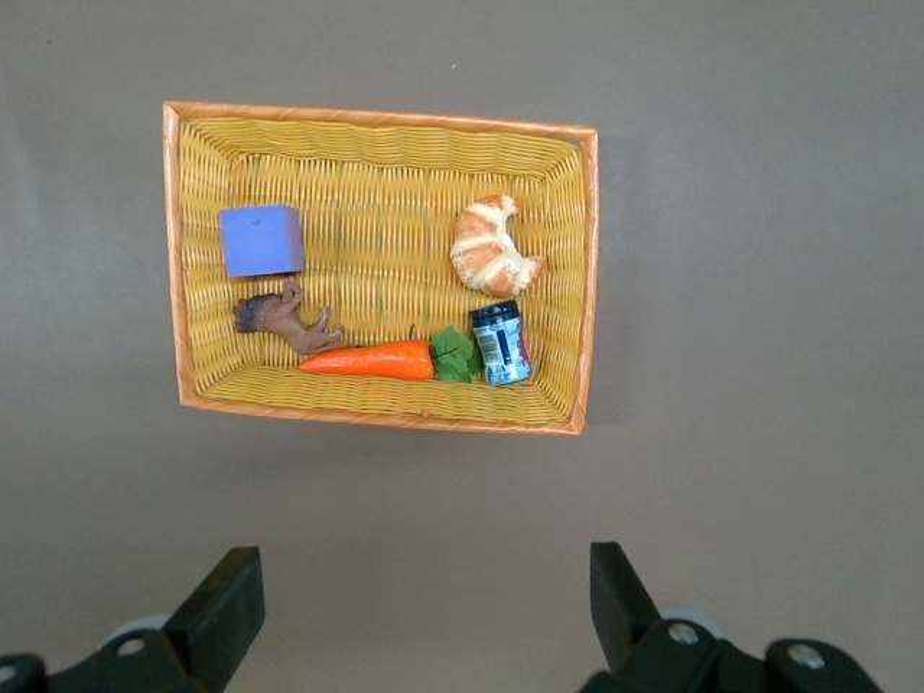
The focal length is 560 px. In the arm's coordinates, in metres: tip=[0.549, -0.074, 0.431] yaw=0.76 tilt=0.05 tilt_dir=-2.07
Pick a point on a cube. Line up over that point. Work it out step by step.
Cube: at (262, 237)
Going straight down, the gripper lands at: (469, 355)
Error right in the image ≈ -0.190 m
Error up in the image ≈ 0.119 m
Image right, in the arm's axes = (cos(yaw), sin(yaw)) = (cos(0.76), sin(0.76)) = (0.725, 0.689)
Image up, in the arm's axes = (-sin(yaw), cos(yaw)) = (-0.689, 0.725)
Move = error right · image right + error up · image up = -0.190 · (0.725, 0.689) + 0.119 · (-0.689, 0.725) = (-0.220, -0.045) m
Target = tip + move = (0.549, -0.074) + (-0.220, -0.045) = (0.329, -0.119) m
Length of the move = √((-0.220)² + (-0.045)²) = 0.225 m
Lined up before the move (within 0.02 m)? 0.225 ≥ 0.02, so no
